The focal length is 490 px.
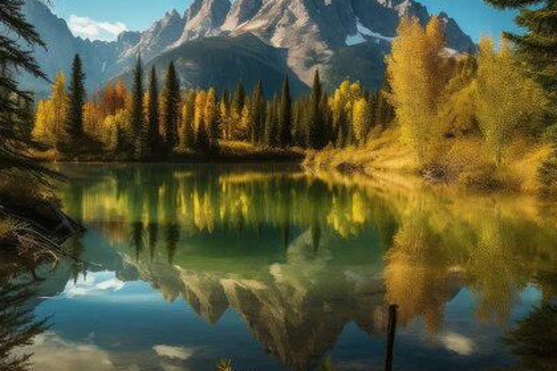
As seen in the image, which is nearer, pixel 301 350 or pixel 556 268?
pixel 301 350

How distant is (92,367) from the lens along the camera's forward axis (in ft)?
22.4

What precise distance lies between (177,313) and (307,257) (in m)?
6.01

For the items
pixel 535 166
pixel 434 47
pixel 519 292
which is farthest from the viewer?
pixel 434 47

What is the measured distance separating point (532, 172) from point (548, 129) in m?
5.25

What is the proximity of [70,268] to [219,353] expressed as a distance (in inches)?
260

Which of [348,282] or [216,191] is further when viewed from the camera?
[216,191]

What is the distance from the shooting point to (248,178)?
50.3 metres

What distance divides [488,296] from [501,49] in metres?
33.1

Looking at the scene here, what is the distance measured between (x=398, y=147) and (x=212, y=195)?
37.1 m

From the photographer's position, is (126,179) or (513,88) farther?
(126,179)

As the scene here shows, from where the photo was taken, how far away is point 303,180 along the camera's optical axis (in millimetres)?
46721

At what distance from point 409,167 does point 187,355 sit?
48343 mm

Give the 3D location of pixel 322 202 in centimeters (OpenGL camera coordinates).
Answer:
(260, -96, -2909)

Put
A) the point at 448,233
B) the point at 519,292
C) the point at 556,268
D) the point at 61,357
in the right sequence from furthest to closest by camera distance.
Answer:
the point at 448,233 > the point at 556,268 > the point at 519,292 > the point at 61,357

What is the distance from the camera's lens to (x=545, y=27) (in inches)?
1147

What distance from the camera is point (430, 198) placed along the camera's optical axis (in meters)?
30.7

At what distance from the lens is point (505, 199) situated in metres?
29.7

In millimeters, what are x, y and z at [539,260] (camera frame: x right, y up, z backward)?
(7403, -2116, -14331)

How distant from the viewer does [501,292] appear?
11187 millimetres

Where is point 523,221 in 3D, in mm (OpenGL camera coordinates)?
(10285, -1512, -21109)

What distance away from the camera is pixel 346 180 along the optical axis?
46.1m

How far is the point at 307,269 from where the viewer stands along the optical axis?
13150 millimetres
